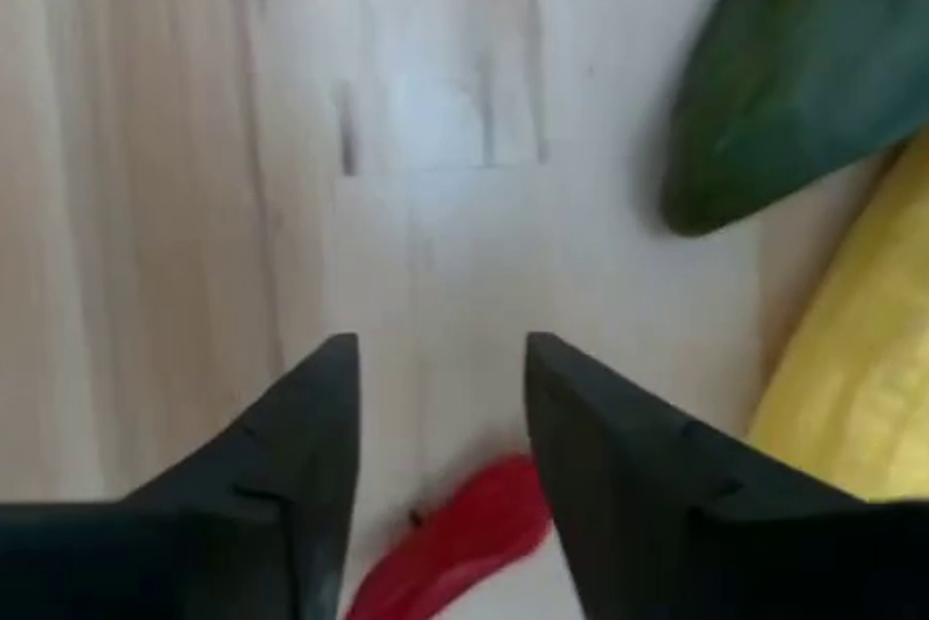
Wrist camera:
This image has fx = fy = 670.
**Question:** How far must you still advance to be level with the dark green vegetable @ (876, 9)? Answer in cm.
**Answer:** 1.7 cm

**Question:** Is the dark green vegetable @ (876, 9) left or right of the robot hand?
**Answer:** right

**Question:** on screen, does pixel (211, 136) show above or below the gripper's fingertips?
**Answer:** above

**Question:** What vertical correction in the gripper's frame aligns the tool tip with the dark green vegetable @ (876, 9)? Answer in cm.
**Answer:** up 5.5 cm

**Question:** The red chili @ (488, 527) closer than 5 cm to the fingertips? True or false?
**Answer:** true

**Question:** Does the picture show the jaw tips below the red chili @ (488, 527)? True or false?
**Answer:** false

